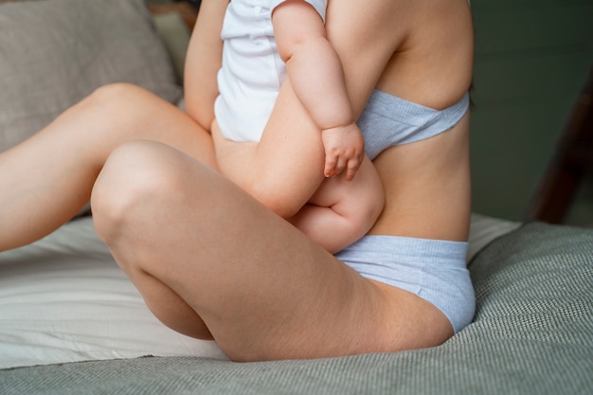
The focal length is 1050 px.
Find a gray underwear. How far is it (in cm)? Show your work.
Position in the image: (419, 271)
Edge pixels: (353, 243), (474, 295)
Size in pixels = sqrt((474 - 353)**2 + (295 - 243)**2) = 132 px
Physical size ~ 20.0 cm
Depth = focal length * physical size / size in pixels = 1050 * 20.0 / 132 = 159.1 cm
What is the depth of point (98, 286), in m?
1.73
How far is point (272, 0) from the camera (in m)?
1.49
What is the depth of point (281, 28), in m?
1.46
